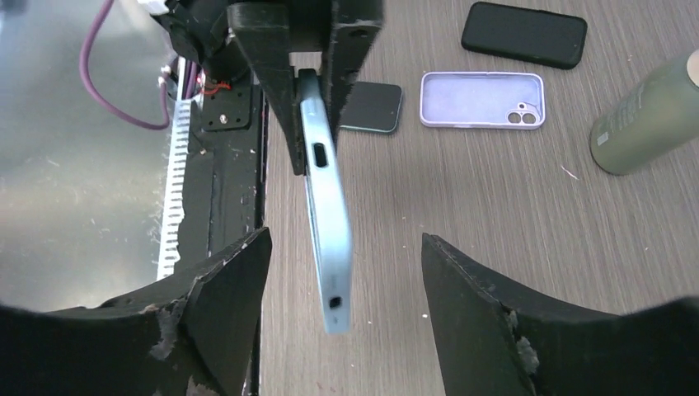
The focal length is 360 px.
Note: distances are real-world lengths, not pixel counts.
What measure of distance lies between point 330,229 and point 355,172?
0.324 metres

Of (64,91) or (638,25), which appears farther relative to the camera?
(64,91)

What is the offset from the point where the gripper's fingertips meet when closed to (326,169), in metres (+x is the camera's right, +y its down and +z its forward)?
(-0.008, -0.030, 0.006)

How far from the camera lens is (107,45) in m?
0.562

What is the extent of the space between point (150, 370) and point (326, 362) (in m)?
0.369

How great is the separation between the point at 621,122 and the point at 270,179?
1.314ft

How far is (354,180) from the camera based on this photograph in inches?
17.79

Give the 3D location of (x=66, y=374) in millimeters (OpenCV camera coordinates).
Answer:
(-39, 24, 48)

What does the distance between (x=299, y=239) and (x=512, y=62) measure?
36.1 centimetres

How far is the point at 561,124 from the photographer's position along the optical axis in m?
0.437

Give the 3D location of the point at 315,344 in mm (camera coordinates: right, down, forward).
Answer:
(-41, 165, 405)

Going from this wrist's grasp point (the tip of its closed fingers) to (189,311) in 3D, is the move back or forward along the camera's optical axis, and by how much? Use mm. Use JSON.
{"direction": "back", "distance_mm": 74}

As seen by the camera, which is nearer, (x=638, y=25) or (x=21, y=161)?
(x=638, y=25)

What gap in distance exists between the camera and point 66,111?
0.535m

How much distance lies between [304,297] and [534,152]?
32.8 cm

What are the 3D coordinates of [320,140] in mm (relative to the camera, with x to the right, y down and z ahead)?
(-15, -28, 169)

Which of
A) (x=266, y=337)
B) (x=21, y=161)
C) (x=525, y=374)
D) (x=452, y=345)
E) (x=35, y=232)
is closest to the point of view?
(x=525, y=374)

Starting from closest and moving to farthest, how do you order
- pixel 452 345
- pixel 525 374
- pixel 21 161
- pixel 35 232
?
pixel 525 374 < pixel 452 345 < pixel 35 232 < pixel 21 161

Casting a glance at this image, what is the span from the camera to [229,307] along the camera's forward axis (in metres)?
0.101

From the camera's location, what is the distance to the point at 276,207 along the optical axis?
1.494 ft

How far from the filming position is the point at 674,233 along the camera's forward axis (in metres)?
0.388

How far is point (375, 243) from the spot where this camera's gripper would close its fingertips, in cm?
28.2

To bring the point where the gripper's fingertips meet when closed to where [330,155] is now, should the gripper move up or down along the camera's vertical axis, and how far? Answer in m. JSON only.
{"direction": "up", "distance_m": 0.037}

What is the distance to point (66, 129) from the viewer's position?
0.527 metres

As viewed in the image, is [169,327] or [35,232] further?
[35,232]

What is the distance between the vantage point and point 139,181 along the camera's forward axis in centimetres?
48.7

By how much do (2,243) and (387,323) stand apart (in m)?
0.535
